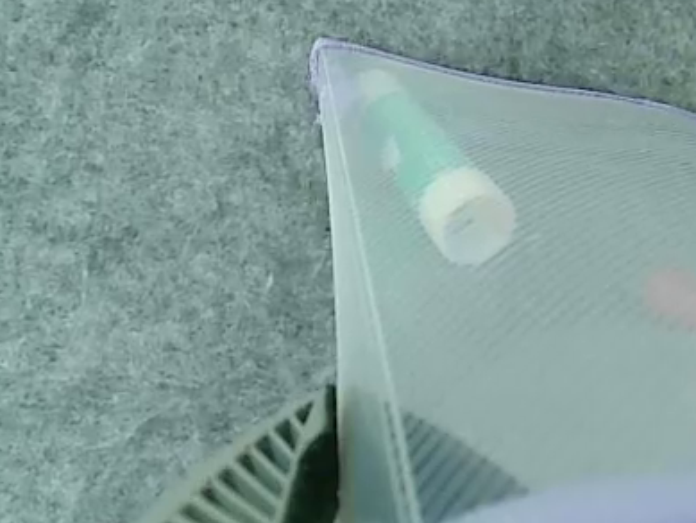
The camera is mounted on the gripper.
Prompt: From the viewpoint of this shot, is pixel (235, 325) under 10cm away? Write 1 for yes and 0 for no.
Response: 0

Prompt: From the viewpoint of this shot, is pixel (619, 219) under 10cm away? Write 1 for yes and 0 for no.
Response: 0

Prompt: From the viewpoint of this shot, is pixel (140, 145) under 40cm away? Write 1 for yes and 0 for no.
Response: 1

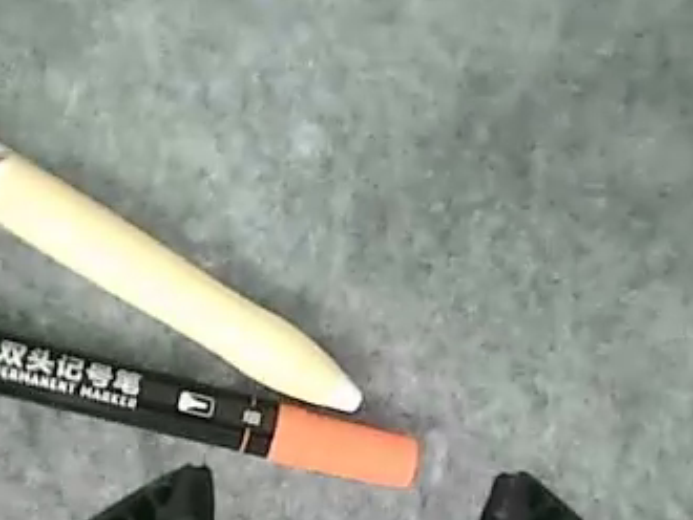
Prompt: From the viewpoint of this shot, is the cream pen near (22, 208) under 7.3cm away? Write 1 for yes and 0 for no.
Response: 0

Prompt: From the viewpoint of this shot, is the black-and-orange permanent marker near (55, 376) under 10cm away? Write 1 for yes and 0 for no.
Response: 0

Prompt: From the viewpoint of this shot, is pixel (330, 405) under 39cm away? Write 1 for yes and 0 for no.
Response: 1

